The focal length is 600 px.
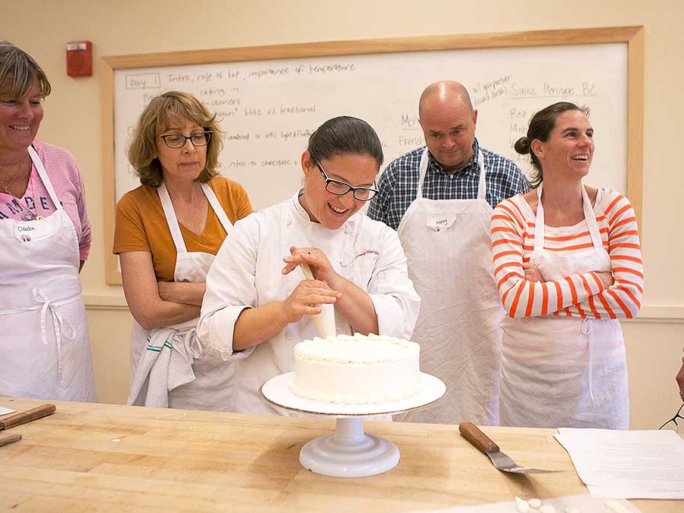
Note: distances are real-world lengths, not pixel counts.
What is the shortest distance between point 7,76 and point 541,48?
2478mm

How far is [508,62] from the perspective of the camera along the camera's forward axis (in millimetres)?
3173

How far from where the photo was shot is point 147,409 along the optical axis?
1614mm

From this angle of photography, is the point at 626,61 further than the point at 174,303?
Yes

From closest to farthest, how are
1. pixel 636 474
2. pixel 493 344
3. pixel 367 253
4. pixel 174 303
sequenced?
1. pixel 636 474
2. pixel 367 253
3. pixel 174 303
4. pixel 493 344

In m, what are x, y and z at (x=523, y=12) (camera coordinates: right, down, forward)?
(0.95, -1.27, 3.13)

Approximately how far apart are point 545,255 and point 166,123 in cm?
142

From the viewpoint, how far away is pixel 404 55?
129 inches

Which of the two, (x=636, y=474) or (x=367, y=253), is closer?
(x=636, y=474)

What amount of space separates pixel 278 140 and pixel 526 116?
138 cm

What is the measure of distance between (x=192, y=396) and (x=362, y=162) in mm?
1152

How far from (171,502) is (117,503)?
0.10 metres

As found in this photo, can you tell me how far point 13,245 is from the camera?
73.8 inches

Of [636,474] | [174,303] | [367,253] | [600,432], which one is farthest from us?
[174,303]

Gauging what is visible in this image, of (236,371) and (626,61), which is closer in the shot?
(236,371)

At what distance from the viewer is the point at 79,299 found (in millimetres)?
2094

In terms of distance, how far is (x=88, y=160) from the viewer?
3733mm

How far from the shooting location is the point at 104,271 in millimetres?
3718

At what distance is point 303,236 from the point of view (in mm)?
1696

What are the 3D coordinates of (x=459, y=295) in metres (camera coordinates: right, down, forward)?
(0.50, 0.16, 2.54)

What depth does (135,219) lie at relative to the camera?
216cm

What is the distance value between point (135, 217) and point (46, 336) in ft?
1.62

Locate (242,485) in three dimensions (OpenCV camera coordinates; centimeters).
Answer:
(-19, 44, 117)
